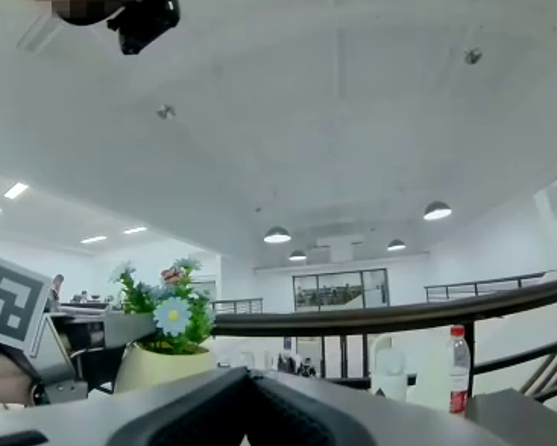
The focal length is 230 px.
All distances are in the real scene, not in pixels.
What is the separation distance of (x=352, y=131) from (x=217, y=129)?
2.115m

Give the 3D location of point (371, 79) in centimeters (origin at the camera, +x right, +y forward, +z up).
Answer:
(121.8, 270.4, 185.8)

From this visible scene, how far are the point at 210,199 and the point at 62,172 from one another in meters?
2.868

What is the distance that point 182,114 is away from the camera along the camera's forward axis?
2.885 meters

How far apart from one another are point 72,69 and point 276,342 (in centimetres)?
865.5

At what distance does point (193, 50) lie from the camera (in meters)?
2.079

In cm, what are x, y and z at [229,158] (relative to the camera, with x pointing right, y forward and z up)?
(-83.7, 394.3, 115.5)

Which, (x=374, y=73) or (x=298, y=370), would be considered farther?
(x=298, y=370)

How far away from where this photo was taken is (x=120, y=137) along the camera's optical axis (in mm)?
2458

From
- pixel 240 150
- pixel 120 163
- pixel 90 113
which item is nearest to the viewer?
pixel 90 113

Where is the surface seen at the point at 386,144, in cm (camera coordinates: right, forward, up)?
(189.9, 386.6, 139.0)

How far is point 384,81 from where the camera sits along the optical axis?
2.707 m

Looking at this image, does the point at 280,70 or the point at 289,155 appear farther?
the point at 289,155

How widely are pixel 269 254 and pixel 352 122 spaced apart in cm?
482.0

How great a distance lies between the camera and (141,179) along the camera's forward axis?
2.870 metres

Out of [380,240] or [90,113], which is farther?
[380,240]

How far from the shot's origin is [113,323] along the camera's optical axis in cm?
17.1

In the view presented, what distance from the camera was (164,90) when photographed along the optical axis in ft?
8.017

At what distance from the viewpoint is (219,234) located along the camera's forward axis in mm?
4932

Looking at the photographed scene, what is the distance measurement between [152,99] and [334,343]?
8840 millimetres

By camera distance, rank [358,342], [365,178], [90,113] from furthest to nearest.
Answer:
[358,342] → [365,178] → [90,113]

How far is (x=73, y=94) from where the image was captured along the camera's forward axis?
69.77 inches

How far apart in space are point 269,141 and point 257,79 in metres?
1.191
